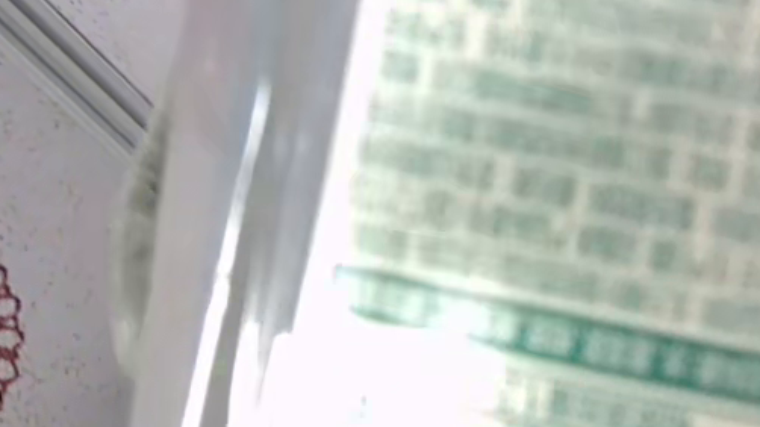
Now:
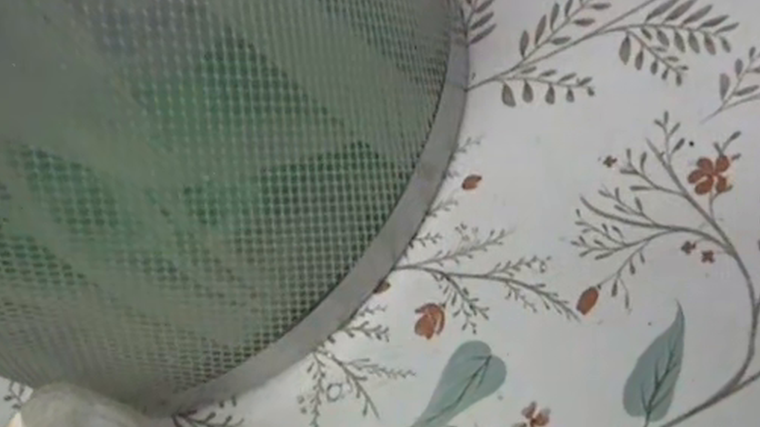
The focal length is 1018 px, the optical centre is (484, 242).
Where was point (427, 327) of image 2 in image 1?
out of view
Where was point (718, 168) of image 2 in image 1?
out of view
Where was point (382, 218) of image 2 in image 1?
out of view
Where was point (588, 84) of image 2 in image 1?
out of view
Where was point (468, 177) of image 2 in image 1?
out of view
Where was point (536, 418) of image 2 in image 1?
out of view
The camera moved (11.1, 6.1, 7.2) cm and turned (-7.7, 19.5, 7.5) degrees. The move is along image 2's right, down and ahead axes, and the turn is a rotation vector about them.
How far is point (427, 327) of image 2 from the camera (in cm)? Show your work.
Same point in image 1: out of view, so can't triangulate
Estimated depth ~ 32.2 cm
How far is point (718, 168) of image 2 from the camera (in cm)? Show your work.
Same point in image 1: out of view, so can't triangulate
Estimated depth ~ 30.5 cm
